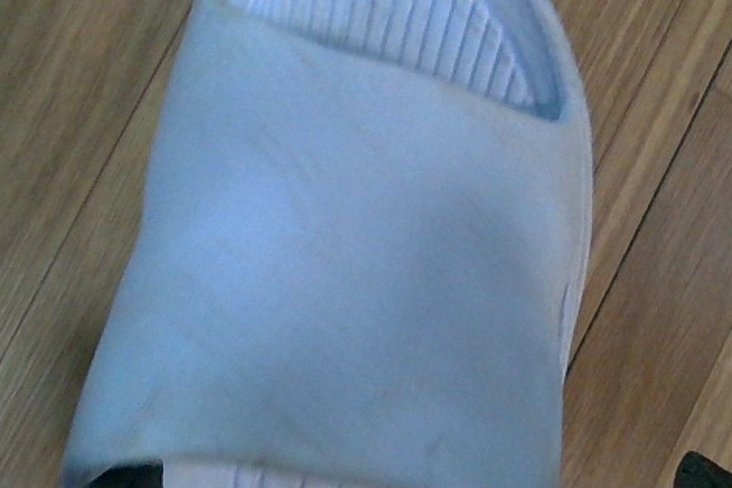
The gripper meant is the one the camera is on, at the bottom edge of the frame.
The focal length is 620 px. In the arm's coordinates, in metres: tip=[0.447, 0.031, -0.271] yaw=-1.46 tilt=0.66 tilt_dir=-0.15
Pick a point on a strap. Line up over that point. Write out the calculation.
Strap: at (338, 275)
Spot straight below the gripper: (417, 467)
Offset right in the picture ~ -0.015 m
Offset up in the picture ~ 0.029 m
Picture right, in the arm's axes = (cos(yaw), sin(yaw)) = (cos(-1.46), sin(-1.46)) = (0.111, -0.994)
Picture up, in the arm's axes = (-sin(yaw), cos(yaw)) = (0.994, 0.111)
Move = offset right * picture right + offset up * picture up = -0.015 * (0.111, -0.994) + 0.029 * (0.994, 0.111) = (0.027, 0.018) m
New position = tip + move = (0.447, 0.031) + (0.027, 0.018) = (0.474, 0.049) m
Length of the move = sqrt(0.027**2 + 0.018**2) = 0.032 m
Lined up before the move (within 0.02 m)? 0.032 >= 0.02, so no
